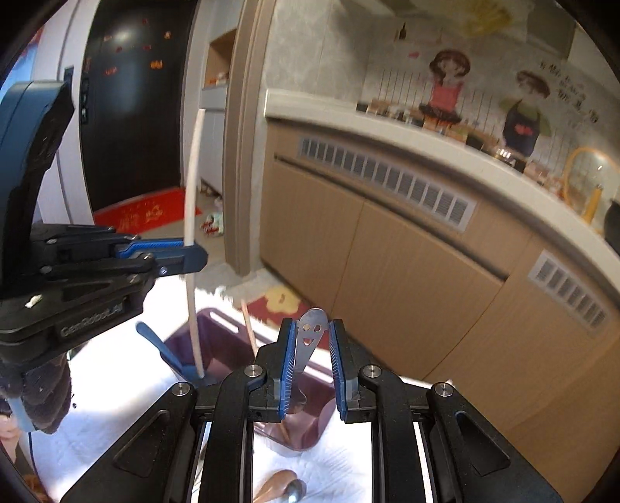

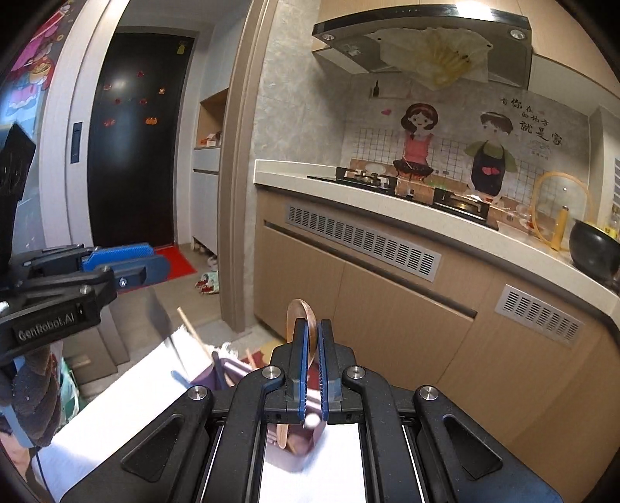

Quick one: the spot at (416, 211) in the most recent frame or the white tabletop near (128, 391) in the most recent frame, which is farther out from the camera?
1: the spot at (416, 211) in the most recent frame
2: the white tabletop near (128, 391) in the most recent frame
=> 1
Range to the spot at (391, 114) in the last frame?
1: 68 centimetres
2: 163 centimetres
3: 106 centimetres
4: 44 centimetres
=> 3
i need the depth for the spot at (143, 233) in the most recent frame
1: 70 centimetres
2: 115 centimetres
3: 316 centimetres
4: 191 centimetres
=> 4
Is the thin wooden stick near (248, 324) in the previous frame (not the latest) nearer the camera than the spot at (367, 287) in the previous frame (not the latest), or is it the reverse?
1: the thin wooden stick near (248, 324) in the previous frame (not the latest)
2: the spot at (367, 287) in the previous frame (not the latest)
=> 1
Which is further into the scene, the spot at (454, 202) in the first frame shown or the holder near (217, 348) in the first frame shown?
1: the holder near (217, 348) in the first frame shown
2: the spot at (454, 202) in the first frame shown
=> 2
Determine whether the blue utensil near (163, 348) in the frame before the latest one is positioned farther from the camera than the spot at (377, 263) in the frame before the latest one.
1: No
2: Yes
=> 1
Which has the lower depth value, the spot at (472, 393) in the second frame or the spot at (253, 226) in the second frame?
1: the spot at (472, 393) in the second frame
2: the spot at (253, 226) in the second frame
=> 1
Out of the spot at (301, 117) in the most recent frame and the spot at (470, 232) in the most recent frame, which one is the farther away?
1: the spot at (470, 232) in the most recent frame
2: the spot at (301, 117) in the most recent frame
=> 2
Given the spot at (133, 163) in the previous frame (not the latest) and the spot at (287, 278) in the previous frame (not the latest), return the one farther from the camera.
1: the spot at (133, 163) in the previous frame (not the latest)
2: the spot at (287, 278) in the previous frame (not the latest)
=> 1
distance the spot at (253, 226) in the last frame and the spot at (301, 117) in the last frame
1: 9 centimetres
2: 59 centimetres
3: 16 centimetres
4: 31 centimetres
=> 2
